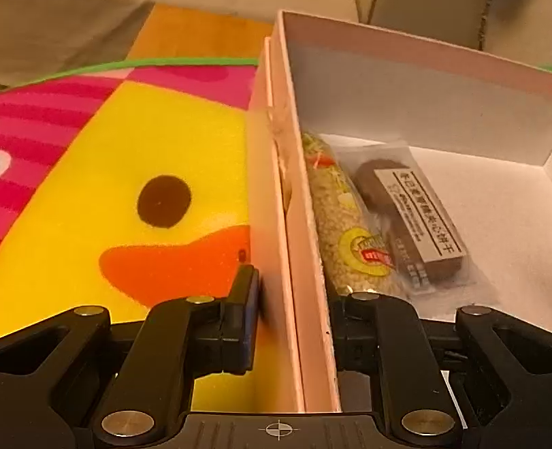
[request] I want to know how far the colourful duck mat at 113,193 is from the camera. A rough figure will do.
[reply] 21 cm
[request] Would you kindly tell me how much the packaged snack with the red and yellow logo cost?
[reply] I'm sorry, but I can't tell from the photo how much that snack cost.
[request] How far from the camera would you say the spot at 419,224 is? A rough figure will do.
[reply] 21 cm
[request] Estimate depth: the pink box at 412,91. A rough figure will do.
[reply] 25 cm
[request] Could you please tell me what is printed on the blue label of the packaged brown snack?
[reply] The label on the packaged brown snack is actually white, with dark printed characters on it.
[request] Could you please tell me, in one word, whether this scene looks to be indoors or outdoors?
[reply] Indoors
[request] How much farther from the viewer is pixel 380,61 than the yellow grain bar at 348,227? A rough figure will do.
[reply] 5 cm
